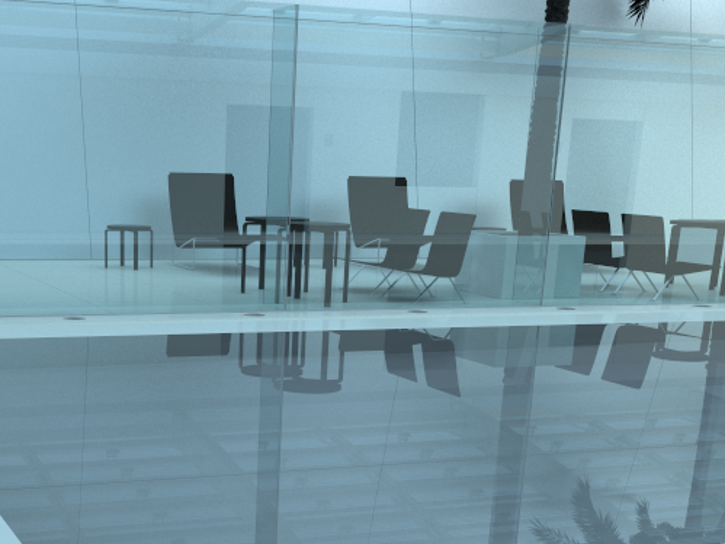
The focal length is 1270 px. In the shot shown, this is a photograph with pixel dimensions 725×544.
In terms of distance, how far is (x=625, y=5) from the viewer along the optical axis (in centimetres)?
2179

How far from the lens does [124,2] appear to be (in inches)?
446

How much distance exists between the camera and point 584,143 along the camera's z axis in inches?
533

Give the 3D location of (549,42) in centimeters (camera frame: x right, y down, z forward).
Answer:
(174, -208, 1323)

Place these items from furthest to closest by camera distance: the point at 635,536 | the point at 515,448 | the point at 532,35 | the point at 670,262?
the point at 670,262 > the point at 532,35 > the point at 515,448 > the point at 635,536

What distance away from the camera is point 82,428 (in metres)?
6.81

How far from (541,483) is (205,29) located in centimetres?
674

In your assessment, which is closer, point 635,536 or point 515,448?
point 635,536

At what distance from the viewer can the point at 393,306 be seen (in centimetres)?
1276

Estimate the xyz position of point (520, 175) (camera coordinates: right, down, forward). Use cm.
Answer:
(152, -88, 1324)

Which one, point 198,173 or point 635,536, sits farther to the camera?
point 198,173

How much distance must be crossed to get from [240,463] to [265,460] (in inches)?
5.7

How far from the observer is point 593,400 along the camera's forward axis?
330 inches

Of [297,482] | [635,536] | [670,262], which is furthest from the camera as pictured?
[670,262]

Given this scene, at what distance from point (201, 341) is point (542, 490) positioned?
497 centimetres

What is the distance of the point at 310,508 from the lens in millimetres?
5398

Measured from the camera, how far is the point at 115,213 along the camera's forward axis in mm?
11426

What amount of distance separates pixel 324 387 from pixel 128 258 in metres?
3.68

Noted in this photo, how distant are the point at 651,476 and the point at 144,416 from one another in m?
2.80

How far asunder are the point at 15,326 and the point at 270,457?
4.96 meters

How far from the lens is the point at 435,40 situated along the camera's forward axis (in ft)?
41.6

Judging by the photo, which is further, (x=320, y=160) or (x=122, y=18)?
(x=320, y=160)

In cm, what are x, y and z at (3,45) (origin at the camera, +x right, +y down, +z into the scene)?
(-295, -182, 1090)
